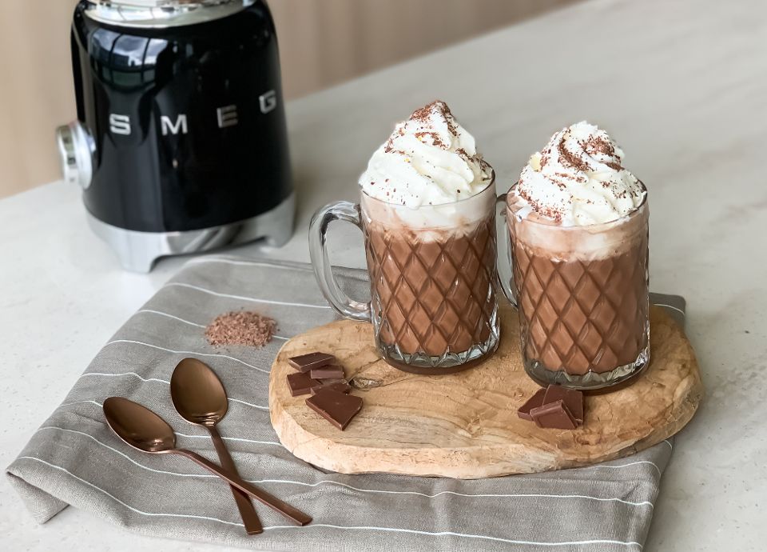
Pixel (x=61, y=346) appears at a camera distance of one thousand forty-nine millimetres.
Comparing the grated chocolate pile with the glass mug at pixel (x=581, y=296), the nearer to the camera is the glass mug.
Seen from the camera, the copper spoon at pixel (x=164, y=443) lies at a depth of eight hundred ninety-five millimetres.
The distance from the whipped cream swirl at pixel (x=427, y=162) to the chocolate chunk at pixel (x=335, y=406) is one hundred fifty-three millimetres.
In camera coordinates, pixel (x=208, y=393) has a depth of nine hundred forty millimetres.
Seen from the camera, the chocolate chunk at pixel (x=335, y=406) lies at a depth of eight hundred eighty-two millimetres.
